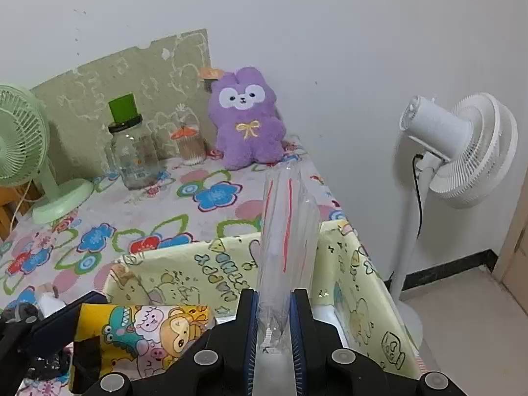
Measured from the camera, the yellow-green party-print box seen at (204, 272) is 24 centimetres away.
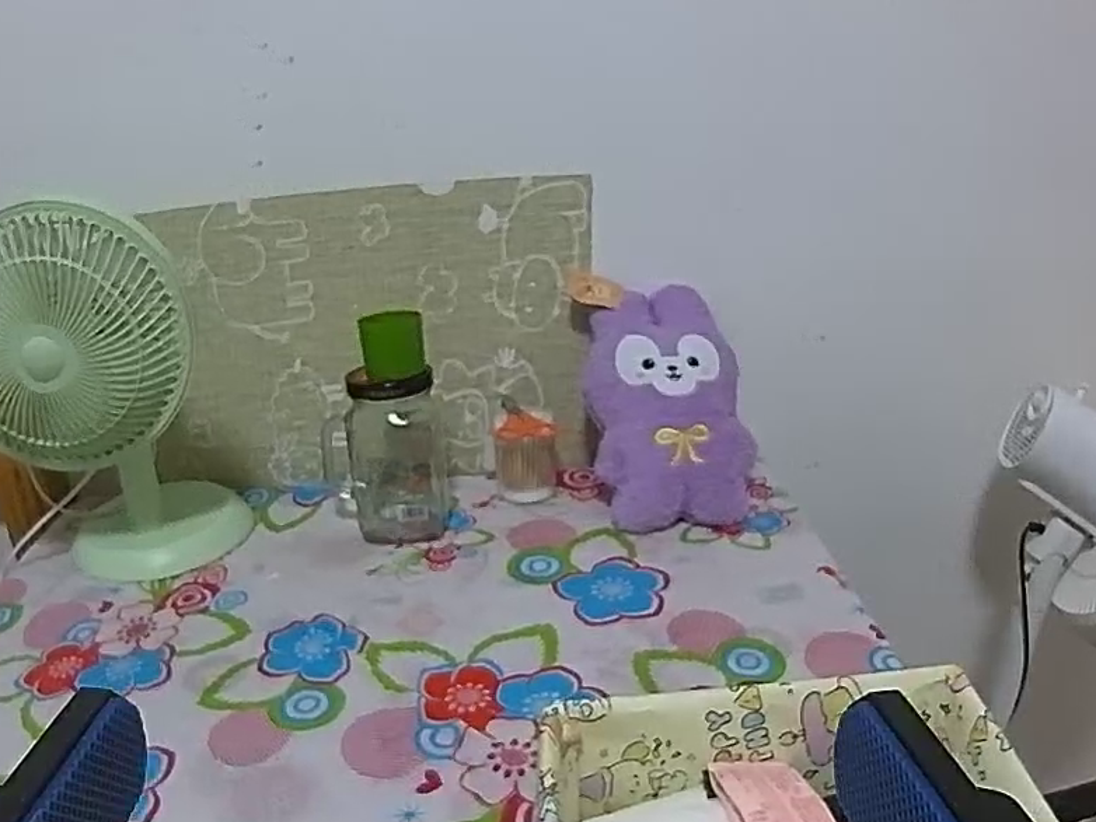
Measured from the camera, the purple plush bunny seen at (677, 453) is 70 centimetres away.
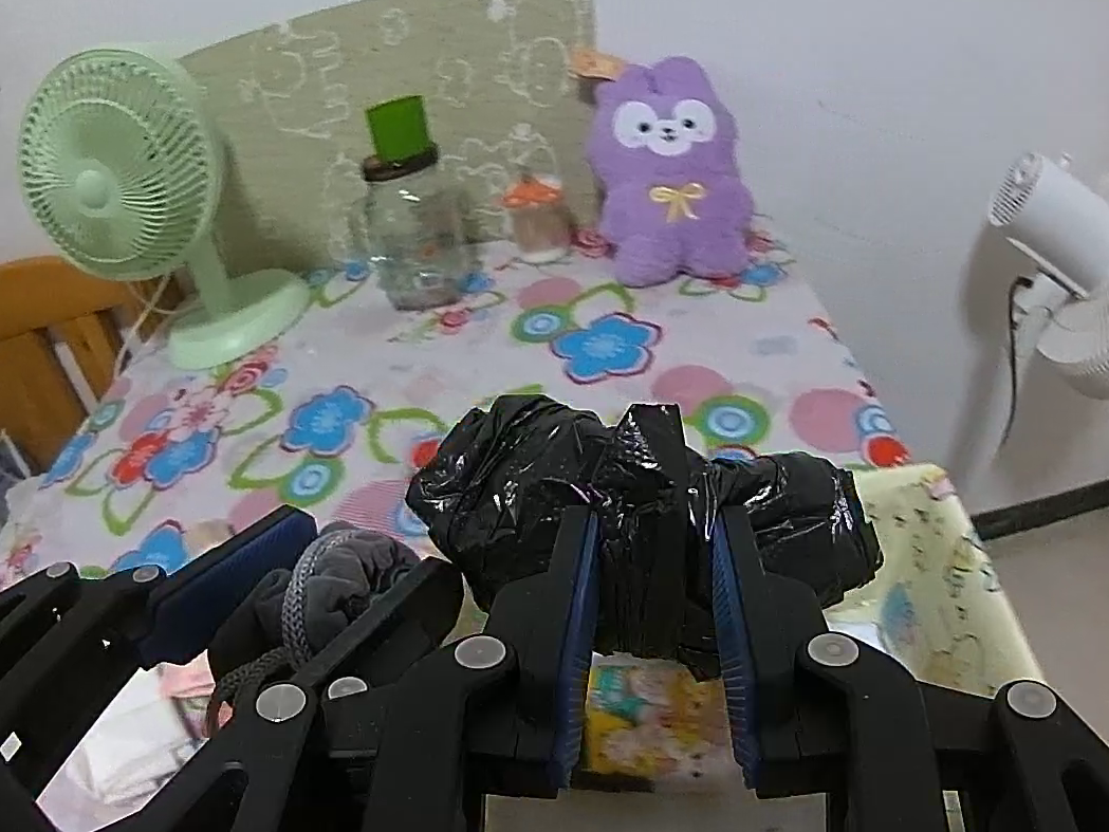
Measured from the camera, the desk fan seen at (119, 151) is 36 centimetres away.
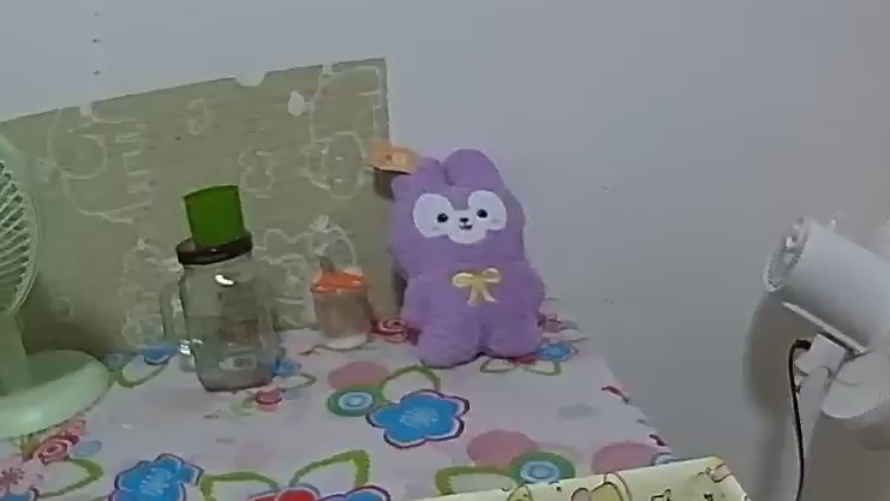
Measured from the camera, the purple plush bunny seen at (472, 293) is 68 centimetres away.
